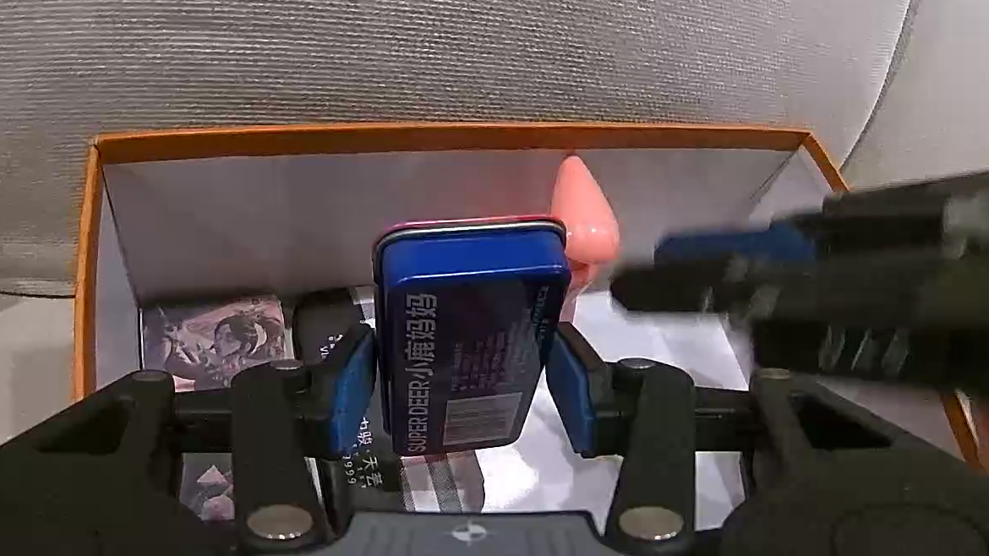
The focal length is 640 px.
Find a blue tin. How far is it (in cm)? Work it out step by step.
Position in the image: (470, 339)
Edges: (375, 342), (554, 332)
Span in the image = sqrt((554 - 375)^2 + (342 - 332)^2) = 179 px
Physical span ≈ 3.8 cm
Distance = focal length * physical span / span in the image = 640 * 3.8 / 179 = 13.6 cm
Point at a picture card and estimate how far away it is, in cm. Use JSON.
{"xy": [212, 330], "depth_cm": 21.0}
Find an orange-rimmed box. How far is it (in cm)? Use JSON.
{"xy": [449, 133], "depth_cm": 19.2}
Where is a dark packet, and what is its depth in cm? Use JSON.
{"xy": [330, 313], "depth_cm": 23.1}
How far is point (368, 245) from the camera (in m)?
0.227
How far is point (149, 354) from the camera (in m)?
0.196
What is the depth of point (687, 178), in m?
0.259
